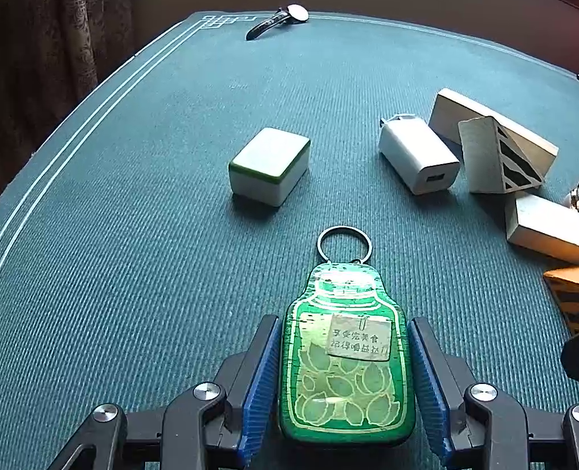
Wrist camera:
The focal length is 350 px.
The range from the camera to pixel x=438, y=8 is 21.2 inches.
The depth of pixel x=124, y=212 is 6.7 inches.
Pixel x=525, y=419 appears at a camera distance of 2.3 inches.
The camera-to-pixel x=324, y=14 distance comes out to 17.3 inches.
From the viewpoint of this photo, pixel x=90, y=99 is 10.5 inches away.
